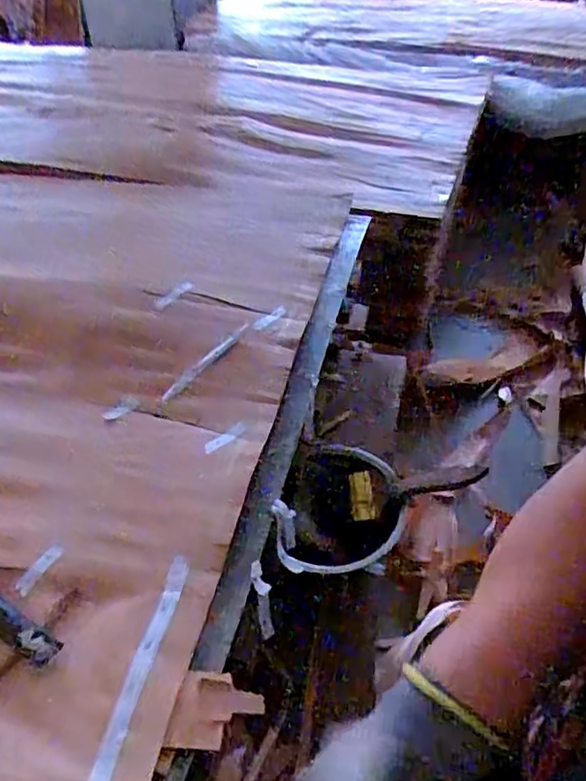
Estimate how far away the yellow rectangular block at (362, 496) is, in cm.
68.1
